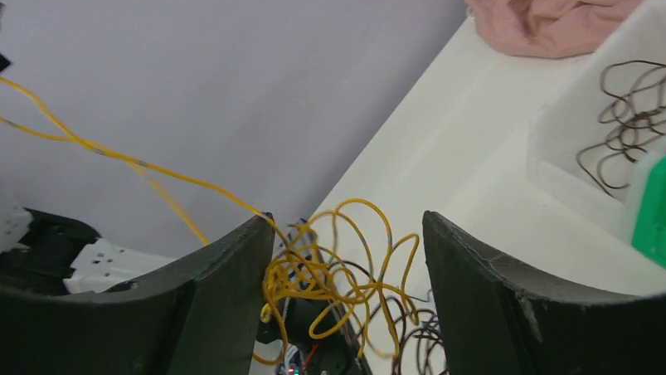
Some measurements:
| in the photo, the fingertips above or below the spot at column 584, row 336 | above |
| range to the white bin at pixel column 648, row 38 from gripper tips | 34.2 cm |
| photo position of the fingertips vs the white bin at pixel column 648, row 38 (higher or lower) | lower |
